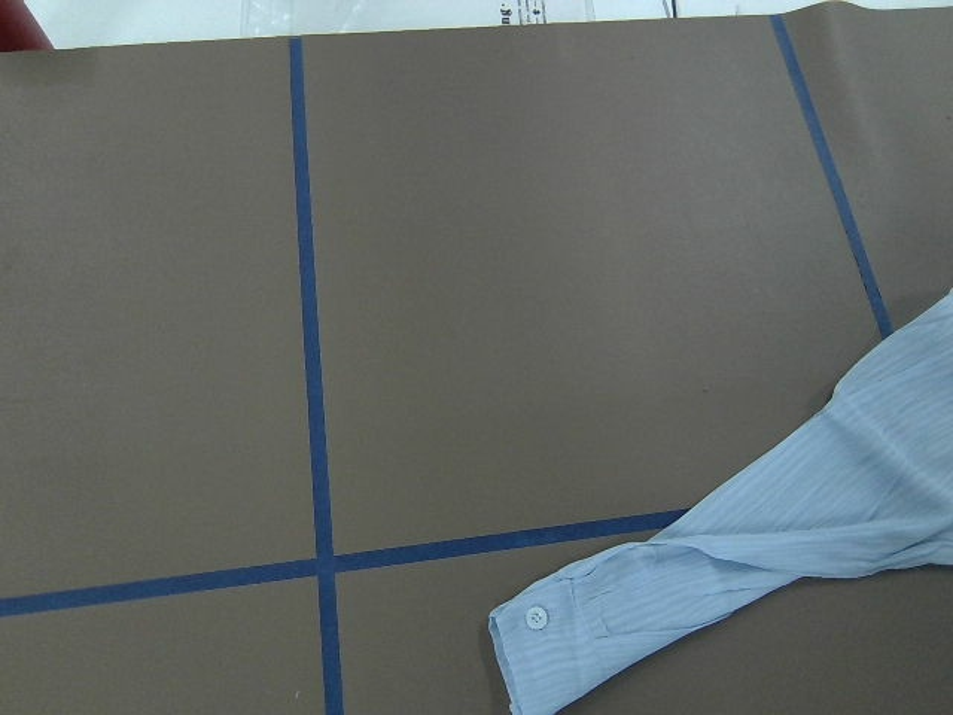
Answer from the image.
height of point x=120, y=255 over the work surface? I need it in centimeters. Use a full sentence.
Relative to the work surface, the height of point x=120, y=255 is 0.0cm.
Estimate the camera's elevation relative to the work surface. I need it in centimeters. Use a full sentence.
The lens's height over the work surface is 43.2cm.
